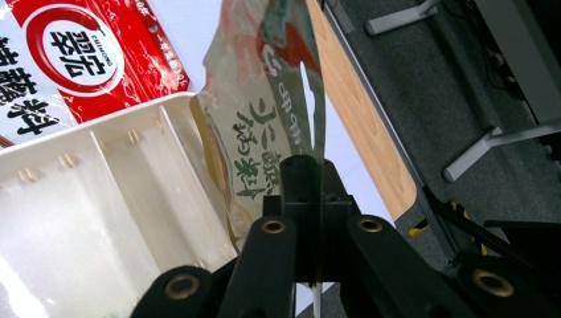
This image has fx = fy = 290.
<question>From this vantage point, how far off is the spot at pixel [398, 111], in metres?</question>
<answer>1.34</answer>
<question>Tell me: the spot at pixel [449, 232] or the spot at pixel [441, 17], which is nearer the camera?</question>
<answer>spot at pixel [449, 232]</answer>
<question>Work out how much farther the spot at pixel [512, 15] lies from the camera than the spot at pixel [139, 256] does. I need it in metres.</question>
<answer>0.98</answer>
<question>depth from camera for the spot at pixel [555, 167]
I need it in metres.</question>
<answer>1.76</answer>
